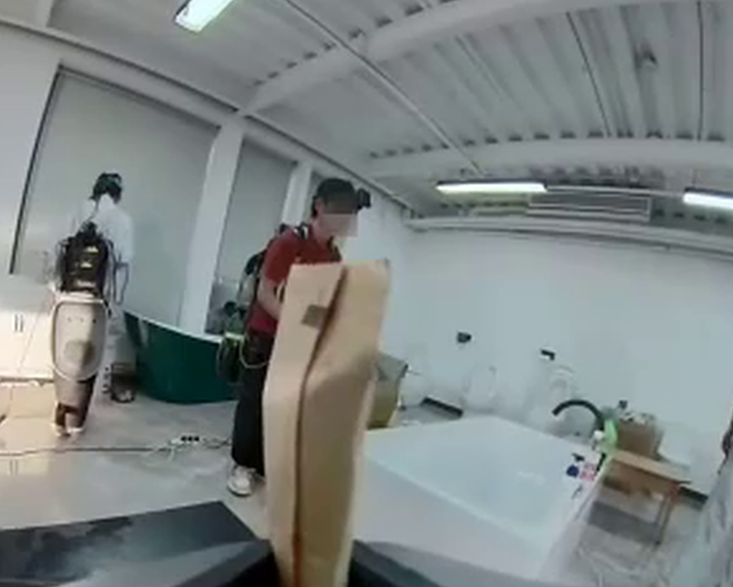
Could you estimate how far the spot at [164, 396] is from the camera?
8.7 ft

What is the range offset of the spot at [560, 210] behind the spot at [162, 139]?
3.3 ft

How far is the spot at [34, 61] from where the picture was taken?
6.9 ft

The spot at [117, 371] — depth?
8.2 ft

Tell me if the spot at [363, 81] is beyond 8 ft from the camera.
yes

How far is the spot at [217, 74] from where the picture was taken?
10.5 ft

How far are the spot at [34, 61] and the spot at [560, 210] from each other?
16.7 ft

